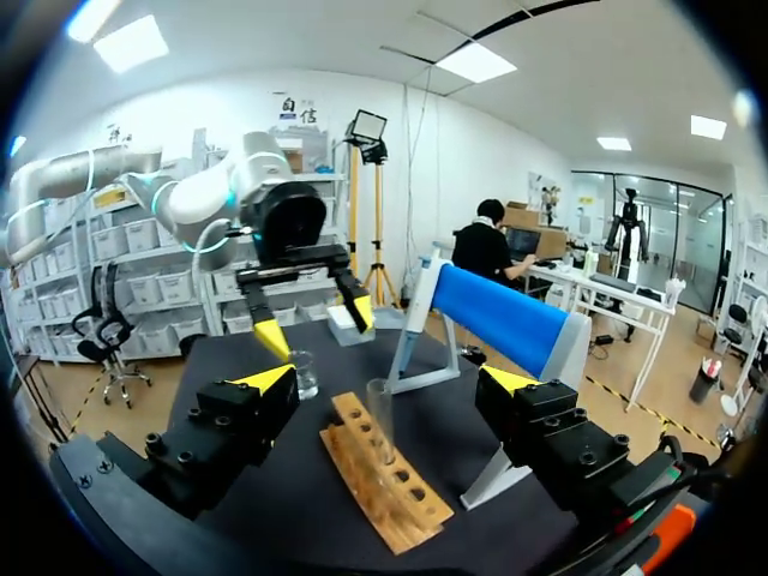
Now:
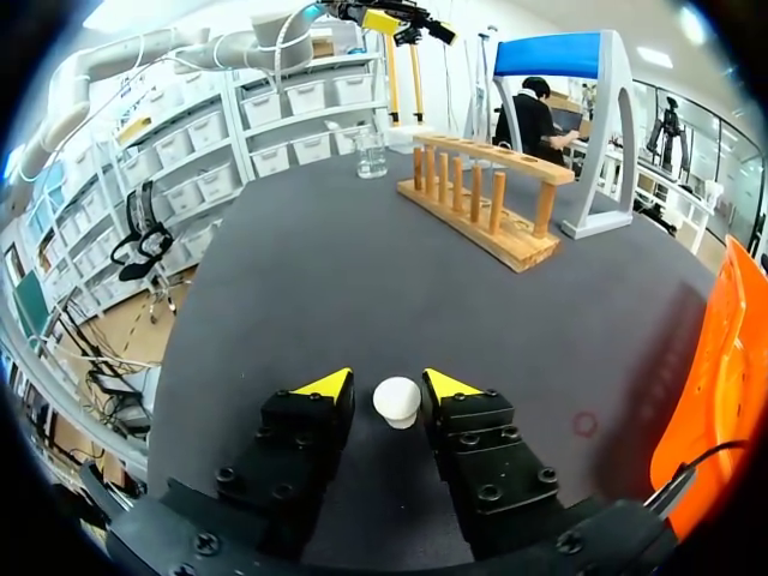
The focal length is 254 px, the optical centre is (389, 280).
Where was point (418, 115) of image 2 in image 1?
[376, 243]
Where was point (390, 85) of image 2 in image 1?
[351, 212]
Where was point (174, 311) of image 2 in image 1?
[128, 403]
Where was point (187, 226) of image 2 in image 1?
[146, 317]
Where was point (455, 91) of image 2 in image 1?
[416, 212]
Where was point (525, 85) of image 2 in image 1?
[480, 211]
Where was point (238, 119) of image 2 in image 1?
hidden
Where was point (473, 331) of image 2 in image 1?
out of view
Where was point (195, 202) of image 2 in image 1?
[154, 299]
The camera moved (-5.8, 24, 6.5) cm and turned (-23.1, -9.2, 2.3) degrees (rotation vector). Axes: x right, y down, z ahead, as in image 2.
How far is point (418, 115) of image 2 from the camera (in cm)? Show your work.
Match in image 1: (376, 243)
Lens distortion: too large to triangulate
Estimated depth ≈ 176.8 cm
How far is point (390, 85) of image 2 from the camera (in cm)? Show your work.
Match in image 1: (351, 212)
Lens distortion: too large to triangulate
Estimated depth ≈ 143.5 cm
